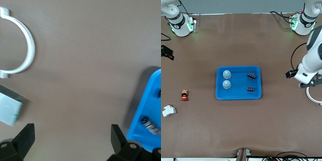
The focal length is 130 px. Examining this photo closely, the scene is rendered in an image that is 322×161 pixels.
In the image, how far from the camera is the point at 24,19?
368 mm

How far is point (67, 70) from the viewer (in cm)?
39.7

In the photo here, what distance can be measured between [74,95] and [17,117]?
0.20 m

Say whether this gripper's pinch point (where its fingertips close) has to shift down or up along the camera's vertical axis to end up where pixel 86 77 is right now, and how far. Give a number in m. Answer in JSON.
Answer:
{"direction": "up", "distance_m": 0.072}

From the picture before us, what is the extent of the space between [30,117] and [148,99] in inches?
15.52

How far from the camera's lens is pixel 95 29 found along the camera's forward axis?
0.36m

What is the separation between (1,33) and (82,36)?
24.3 centimetres

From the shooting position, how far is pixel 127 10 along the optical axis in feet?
1.11

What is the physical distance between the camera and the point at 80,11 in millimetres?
350

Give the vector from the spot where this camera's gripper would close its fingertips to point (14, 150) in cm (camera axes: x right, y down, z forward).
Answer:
(-3.9, -1.2, -6.9)

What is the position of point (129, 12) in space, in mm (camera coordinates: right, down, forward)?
(128, -179, 340)

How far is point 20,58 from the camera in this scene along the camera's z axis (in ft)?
1.31

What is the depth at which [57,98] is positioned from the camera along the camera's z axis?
0.42 metres

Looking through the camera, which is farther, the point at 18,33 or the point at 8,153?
the point at 18,33

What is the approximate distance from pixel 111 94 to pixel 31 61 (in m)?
0.27

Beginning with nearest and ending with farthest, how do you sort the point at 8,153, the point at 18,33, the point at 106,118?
the point at 8,153, the point at 18,33, the point at 106,118

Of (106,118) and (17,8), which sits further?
(106,118)

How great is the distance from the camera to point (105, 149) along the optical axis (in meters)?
0.46

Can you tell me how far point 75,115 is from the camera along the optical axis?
436 mm

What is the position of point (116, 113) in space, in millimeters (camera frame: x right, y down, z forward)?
(116, 108, 422)

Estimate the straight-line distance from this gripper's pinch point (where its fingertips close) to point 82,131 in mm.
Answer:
308

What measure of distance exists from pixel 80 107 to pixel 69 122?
0.227 ft

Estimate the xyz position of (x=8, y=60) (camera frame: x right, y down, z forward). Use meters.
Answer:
(-0.224, -0.062, 0.405)

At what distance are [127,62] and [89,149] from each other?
334 millimetres

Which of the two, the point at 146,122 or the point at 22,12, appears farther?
the point at 146,122

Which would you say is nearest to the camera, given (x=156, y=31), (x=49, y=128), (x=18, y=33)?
(x=156, y=31)

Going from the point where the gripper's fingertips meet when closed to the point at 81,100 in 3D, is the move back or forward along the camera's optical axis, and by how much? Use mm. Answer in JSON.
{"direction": "forward", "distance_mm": 256}
